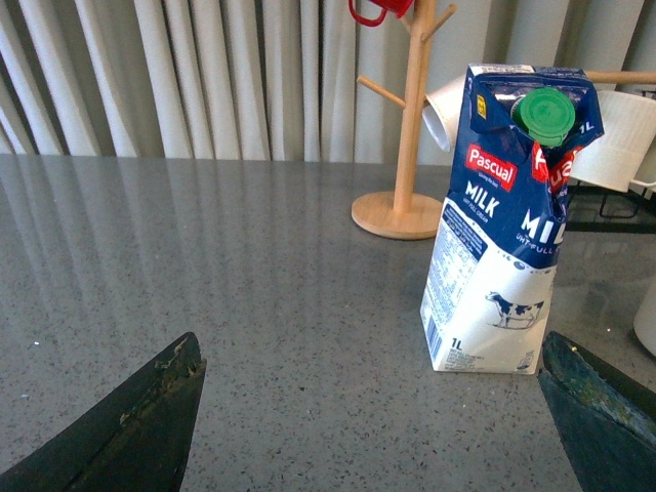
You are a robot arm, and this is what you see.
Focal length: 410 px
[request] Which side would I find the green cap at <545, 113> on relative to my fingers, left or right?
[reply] right
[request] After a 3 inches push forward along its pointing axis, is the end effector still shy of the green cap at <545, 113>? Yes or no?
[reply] yes
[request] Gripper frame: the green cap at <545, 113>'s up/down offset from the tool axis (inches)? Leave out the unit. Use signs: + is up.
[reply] 1.0
